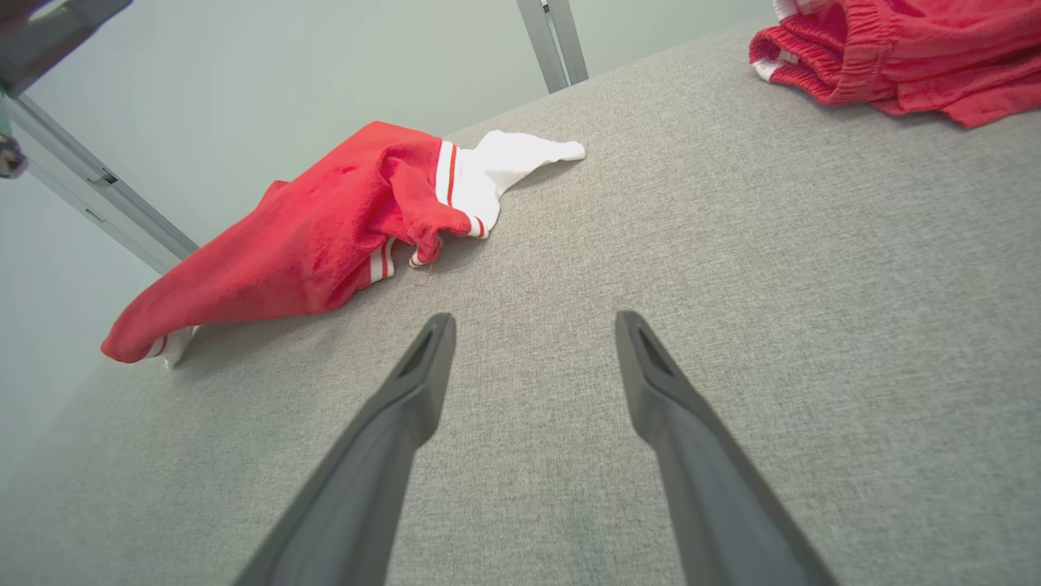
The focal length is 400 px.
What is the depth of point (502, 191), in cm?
30.0
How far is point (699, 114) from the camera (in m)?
0.27
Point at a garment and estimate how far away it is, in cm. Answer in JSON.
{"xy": [326, 228], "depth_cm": 25.2}
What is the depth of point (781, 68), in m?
0.26
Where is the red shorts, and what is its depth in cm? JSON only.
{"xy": [895, 41], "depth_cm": 18.3}
